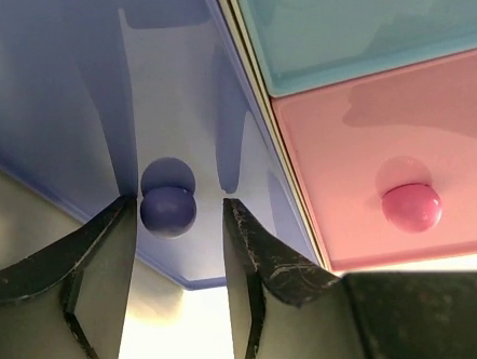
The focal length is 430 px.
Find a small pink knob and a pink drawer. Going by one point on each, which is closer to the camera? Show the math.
Small pink knob: at (412, 208), depth ≈ 14.7 cm
Pink drawer: at (453, 124), depth ≈ 12.2 cm
Comparison: 12.2 < 14.7
Closer to the camera: pink drawer
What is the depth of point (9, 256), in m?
0.12
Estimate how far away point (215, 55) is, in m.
0.10
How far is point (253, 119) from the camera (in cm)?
11.7
